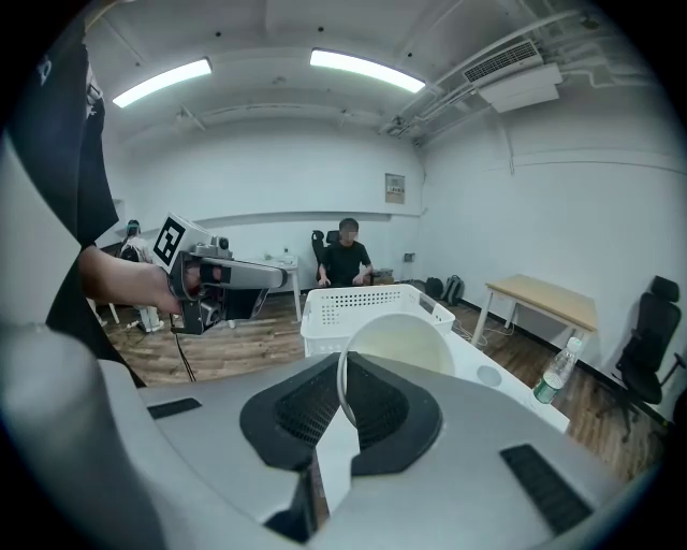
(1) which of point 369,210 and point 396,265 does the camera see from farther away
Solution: My answer is point 396,265.
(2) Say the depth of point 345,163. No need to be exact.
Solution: Roughly 8ft from the viewpoint.
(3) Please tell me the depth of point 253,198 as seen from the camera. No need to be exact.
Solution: Approximately 7ft.
